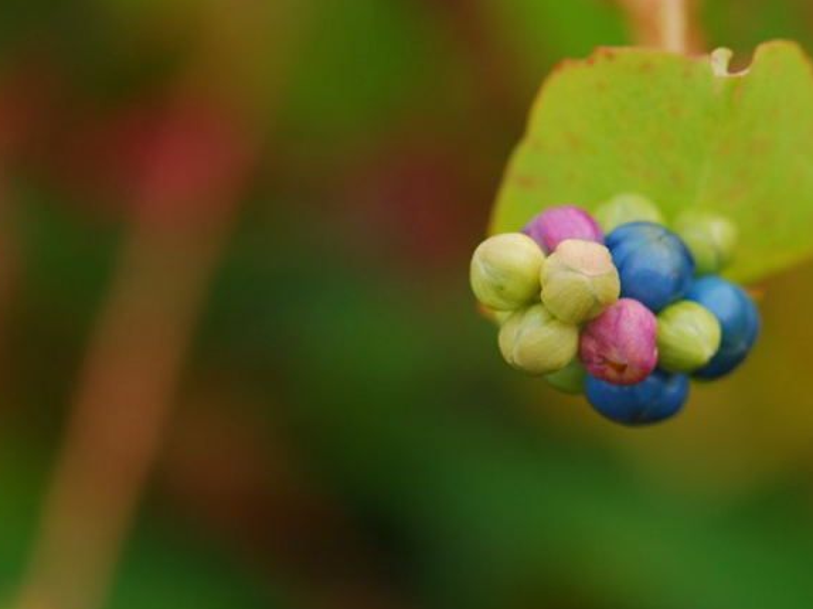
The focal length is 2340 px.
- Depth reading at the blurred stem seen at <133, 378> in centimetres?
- ~16.8 cm
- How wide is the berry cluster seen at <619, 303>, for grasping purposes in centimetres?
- ~1.3 cm
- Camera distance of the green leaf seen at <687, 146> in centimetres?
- ~10.6 cm
